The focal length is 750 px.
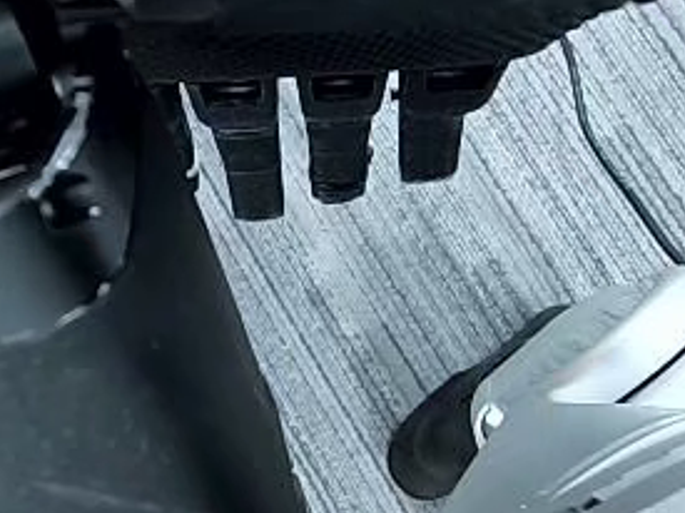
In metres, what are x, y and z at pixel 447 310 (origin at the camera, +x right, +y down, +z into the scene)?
(0.077, 0.041, 0.583)

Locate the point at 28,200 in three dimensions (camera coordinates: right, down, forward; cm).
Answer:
(-2.3, -0.4, 5.3)

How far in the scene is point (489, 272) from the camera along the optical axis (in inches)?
22.86

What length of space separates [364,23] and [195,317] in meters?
0.029

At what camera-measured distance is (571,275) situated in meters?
0.574

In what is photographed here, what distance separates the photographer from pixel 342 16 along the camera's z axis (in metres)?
0.062

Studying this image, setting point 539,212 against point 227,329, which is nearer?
point 227,329

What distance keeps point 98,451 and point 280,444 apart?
2.5cm

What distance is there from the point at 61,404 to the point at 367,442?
0.545m

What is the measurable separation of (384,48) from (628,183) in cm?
54.0

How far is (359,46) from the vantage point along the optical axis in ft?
0.231

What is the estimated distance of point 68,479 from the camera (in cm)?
6.3

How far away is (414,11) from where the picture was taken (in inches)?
2.47

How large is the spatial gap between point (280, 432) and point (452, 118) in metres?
0.070

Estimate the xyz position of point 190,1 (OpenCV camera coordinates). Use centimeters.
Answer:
(-1.2, -1.9, 5.6)

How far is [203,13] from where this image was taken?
58mm

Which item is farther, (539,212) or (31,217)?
(539,212)

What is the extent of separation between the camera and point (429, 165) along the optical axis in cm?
15.2

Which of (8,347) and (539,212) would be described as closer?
(8,347)

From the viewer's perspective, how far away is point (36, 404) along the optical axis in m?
0.059
